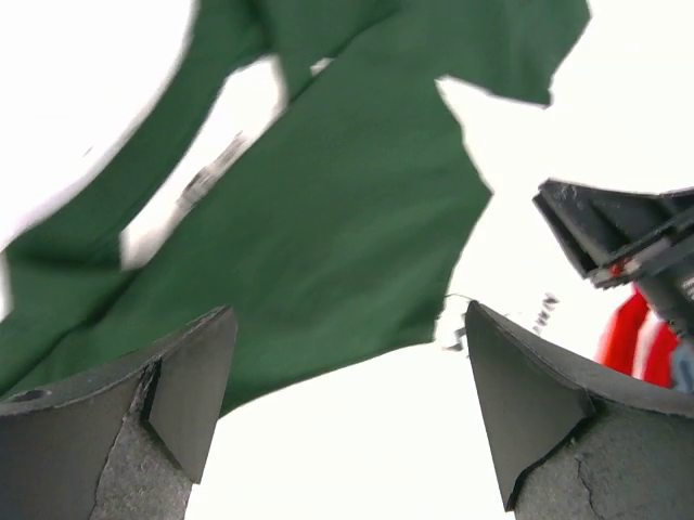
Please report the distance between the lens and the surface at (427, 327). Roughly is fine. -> 35 centimeters from the camera.
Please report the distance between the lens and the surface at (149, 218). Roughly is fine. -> 21 centimeters from the camera.
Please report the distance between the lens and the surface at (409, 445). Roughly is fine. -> 37 centimeters from the camera.
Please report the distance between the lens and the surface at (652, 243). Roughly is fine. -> 31 centimeters from the camera.
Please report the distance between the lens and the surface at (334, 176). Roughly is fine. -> 27 centimeters from the camera.
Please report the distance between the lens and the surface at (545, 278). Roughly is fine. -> 49 centimeters from the camera.
